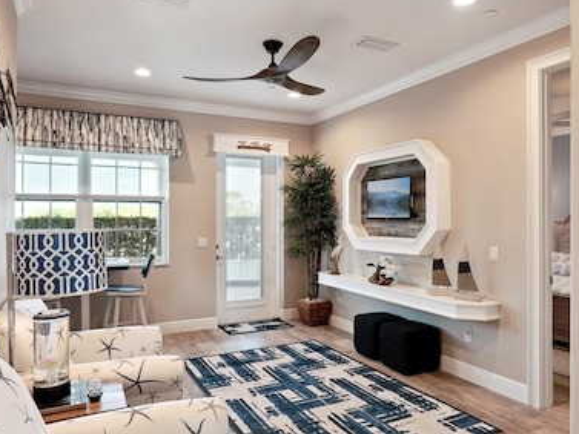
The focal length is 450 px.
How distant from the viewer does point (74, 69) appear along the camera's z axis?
4.23m

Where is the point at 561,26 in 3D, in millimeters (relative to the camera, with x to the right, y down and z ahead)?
(1843, -1293, 2988)

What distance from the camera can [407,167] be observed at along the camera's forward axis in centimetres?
432

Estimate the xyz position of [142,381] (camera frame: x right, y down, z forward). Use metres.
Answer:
(-0.76, 0.84, 2.35)

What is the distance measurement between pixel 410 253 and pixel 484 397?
4.33 feet

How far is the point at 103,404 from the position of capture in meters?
1.92

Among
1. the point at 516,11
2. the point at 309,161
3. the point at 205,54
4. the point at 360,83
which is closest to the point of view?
the point at 516,11

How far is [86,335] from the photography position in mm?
2746

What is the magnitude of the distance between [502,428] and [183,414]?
7.21 ft

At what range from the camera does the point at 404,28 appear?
3.26m

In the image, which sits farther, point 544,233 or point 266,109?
point 266,109

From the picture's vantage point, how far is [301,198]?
18.4 ft

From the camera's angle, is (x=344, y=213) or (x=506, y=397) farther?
(x=344, y=213)

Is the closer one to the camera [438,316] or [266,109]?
[438,316]

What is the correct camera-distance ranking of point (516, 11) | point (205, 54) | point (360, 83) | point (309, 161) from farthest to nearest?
1. point (309, 161)
2. point (360, 83)
3. point (205, 54)
4. point (516, 11)

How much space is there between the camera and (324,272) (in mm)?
5519

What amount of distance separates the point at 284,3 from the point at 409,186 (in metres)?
2.10

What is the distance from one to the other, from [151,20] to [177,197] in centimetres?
244

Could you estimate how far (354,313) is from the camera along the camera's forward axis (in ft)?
17.2

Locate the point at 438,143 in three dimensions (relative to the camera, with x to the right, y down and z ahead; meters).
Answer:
(1.35, -0.67, 4.05)

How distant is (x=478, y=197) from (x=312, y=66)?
1.86 m

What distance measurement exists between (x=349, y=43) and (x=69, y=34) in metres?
2.15

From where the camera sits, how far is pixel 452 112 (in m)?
3.90
